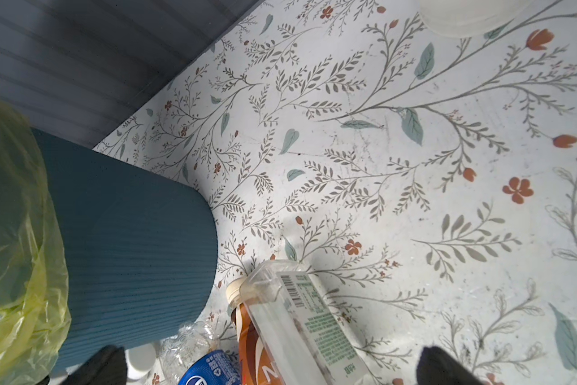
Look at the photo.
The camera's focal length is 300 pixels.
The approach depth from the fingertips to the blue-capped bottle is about 0.13 meters.
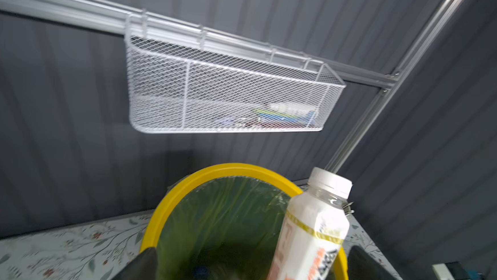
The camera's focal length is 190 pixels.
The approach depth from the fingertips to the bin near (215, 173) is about 0.22 meters.
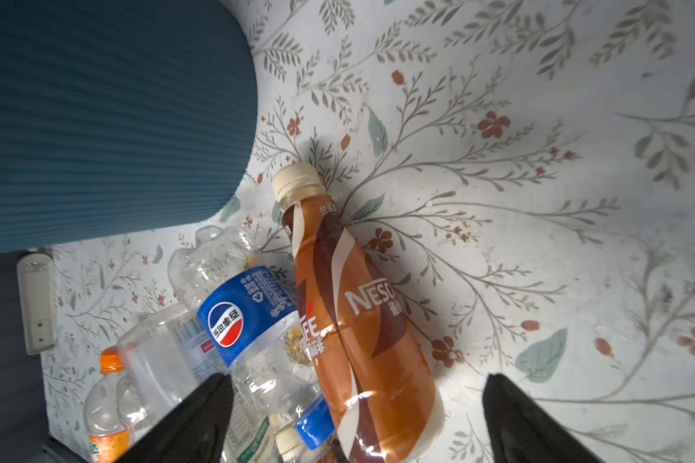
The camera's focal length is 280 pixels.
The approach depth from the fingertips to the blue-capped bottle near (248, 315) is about 0.08 meters.
